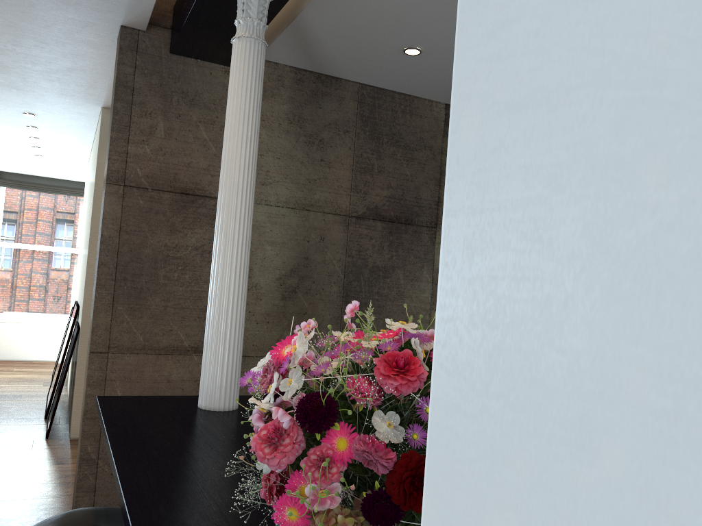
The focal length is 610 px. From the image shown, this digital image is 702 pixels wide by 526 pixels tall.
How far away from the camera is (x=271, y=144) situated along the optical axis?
407cm

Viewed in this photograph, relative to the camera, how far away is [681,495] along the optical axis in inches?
8.1

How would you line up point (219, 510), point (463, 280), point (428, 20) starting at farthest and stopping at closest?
point (428, 20) → point (219, 510) → point (463, 280)

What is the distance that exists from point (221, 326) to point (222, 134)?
1703mm

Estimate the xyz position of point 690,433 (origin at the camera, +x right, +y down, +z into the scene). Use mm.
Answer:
(114, 58, 205)

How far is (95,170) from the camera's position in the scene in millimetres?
5560

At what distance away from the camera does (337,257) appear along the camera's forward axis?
4269mm

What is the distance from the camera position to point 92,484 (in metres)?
3.58

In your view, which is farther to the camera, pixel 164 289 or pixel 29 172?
pixel 29 172

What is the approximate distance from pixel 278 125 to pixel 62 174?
690 cm

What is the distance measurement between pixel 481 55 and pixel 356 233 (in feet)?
13.1

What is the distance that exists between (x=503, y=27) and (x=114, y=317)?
367 cm

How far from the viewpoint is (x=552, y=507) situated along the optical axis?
26 cm

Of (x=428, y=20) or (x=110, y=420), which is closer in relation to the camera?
(x=110, y=420)

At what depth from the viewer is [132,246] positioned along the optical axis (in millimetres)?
3686

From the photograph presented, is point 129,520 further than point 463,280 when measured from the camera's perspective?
Yes

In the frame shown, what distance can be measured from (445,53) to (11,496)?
396cm

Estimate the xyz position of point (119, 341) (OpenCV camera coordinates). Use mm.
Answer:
(-1389, 471, 3650)

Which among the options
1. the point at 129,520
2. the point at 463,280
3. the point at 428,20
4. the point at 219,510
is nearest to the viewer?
the point at 463,280

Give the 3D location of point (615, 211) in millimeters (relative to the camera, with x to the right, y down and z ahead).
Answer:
(105, -21, 242)

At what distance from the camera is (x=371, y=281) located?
438 cm

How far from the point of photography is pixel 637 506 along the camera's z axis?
0.22 metres

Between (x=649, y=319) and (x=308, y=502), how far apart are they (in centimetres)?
88
